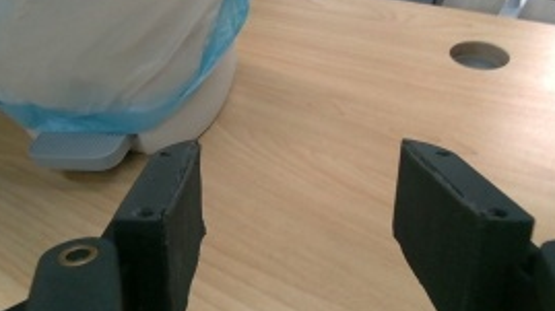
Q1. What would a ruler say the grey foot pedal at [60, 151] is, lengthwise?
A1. roughly 6.7 cm

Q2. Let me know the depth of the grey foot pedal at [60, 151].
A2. roughly 29.6 cm

